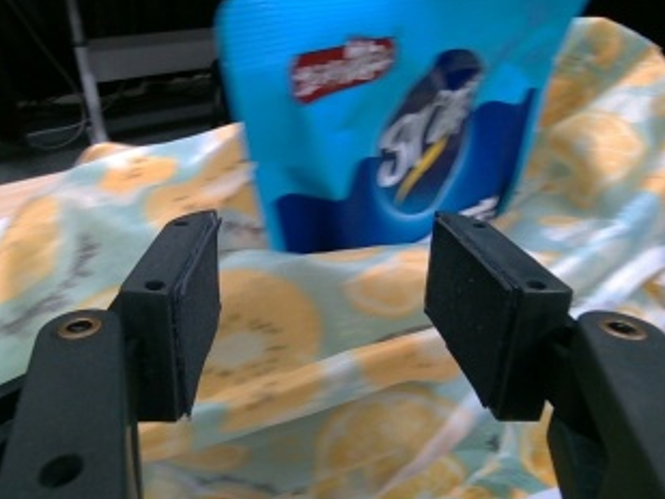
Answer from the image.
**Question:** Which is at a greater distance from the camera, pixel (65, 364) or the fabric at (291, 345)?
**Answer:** The fabric at (291, 345).

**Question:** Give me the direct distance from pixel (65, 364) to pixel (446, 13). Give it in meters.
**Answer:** 0.151m.

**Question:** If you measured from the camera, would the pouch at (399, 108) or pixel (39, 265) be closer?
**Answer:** Pixel (39, 265).

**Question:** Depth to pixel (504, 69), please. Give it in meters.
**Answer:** 0.208m.

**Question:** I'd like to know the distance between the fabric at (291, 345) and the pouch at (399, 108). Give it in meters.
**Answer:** 0.085m.

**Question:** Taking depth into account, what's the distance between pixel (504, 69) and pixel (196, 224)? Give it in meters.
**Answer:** 0.172m.

